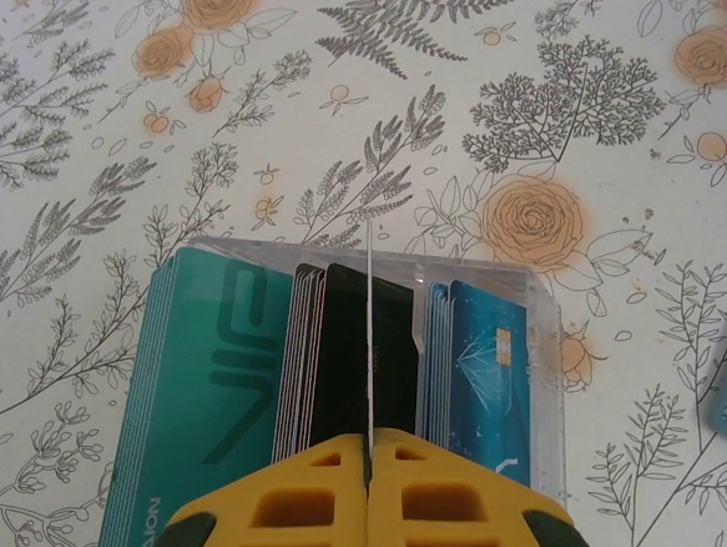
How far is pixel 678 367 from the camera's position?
17.4 centimetres

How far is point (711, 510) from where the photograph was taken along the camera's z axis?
0.527ft

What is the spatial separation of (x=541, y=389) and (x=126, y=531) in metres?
0.136

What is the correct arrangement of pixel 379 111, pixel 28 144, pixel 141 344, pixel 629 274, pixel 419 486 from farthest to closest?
pixel 28 144, pixel 379 111, pixel 629 274, pixel 141 344, pixel 419 486

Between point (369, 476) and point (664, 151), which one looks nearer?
point (369, 476)

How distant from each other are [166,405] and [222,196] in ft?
0.383

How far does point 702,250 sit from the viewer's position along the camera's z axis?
18.5 centimetres

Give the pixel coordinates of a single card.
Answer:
(369,325)

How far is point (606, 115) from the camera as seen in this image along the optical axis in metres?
0.205

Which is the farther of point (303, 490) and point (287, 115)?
point (287, 115)

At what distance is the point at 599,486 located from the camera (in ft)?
0.547

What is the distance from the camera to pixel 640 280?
7.26 inches

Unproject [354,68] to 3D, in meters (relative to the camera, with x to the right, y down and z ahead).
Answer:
(-0.004, -0.096, 0.228)

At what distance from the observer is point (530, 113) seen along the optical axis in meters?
0.210

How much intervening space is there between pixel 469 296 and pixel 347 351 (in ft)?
0.132

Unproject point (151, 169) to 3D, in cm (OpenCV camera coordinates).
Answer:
(-9.9, -4.8, 22.7)

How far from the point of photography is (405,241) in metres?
0.200

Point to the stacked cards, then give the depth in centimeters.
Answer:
(215, 386), 13.2 centimeters

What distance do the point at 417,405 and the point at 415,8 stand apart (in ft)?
0.627
